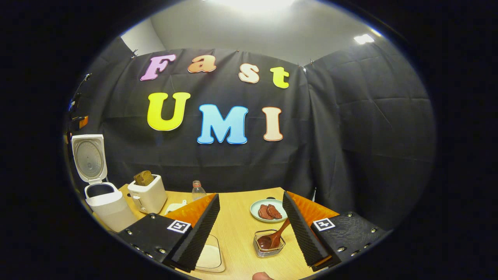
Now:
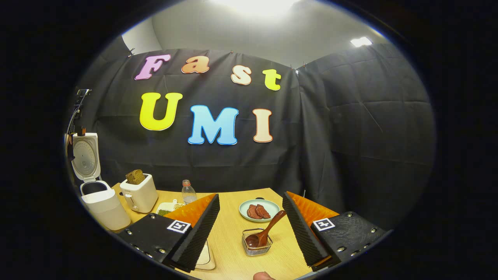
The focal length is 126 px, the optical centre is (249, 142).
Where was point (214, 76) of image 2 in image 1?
[222, 74]
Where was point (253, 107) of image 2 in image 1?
[262, 106]
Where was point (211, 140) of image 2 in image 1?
[220, 140]
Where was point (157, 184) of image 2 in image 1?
[166, 185]
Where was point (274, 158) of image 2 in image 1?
[285, 156]
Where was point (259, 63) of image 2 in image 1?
[266, 61]
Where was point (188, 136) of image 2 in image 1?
[197, 135]
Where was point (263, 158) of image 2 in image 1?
[273, 157]
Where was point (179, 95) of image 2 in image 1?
[187, 95]
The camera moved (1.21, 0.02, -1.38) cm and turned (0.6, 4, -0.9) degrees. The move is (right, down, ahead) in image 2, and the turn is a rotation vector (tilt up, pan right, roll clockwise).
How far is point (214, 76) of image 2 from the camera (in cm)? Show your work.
In image 1: (222, 74)
Lens distortion: too large to triangulate
Depth by eye ~ 86.8 cm
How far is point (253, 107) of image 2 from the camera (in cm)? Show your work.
In image 1: (262, 106)
Lens distortion: too large to triangulate
Depth by eye ~ 99.1 cm
